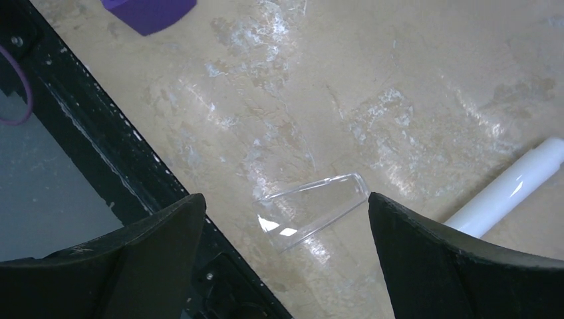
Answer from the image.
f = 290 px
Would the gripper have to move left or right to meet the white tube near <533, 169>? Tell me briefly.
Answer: The white tube near <533, 169>? right.
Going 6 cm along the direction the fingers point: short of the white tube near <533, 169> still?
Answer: Yes
